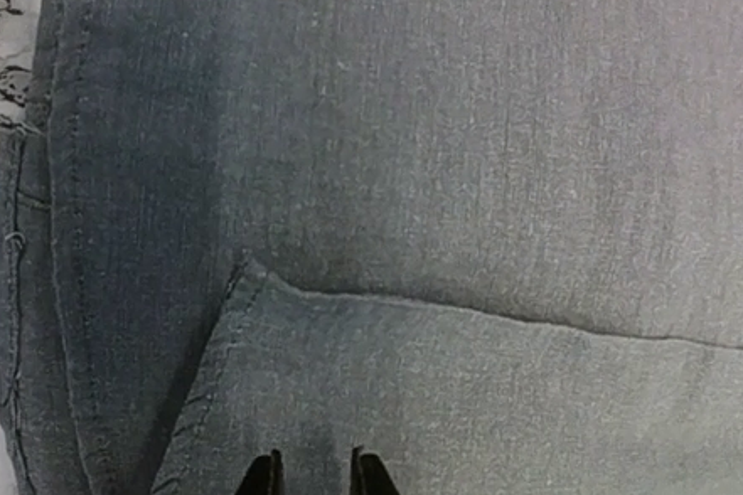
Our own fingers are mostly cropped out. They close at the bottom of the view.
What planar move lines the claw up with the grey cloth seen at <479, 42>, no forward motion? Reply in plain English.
Pointing the fingers straight at the grey cloth seen at <479, 42> calls for a shift of 37 mm right and 65 mm up.
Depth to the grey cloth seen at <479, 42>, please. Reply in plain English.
The camera depth at the grey cloth seen at <479, 42> is 124 mm.
